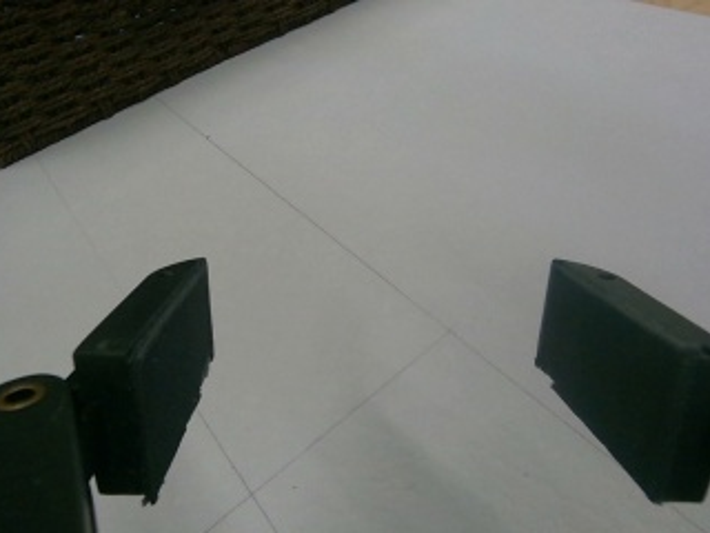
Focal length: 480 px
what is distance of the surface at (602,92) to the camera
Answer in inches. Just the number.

11.1

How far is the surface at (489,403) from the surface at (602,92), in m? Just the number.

0.209

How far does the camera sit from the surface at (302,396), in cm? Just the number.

17.6

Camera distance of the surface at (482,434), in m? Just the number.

0.161

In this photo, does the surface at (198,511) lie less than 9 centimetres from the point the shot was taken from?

no

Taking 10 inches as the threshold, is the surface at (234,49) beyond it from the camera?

yes

